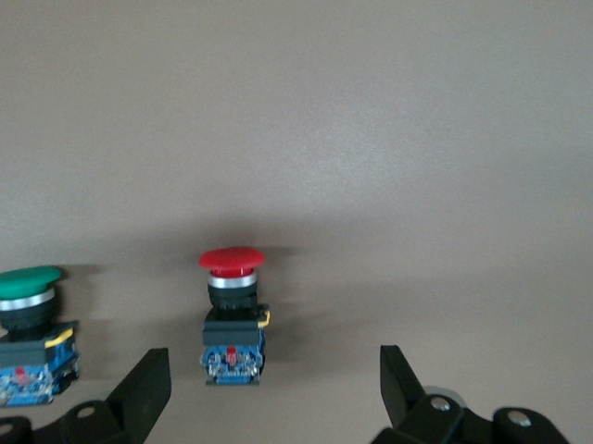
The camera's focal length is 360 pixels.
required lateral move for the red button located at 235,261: left
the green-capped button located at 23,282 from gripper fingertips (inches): 6.4
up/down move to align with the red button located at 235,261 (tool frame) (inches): up by 1.2
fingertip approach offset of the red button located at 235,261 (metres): 0.052
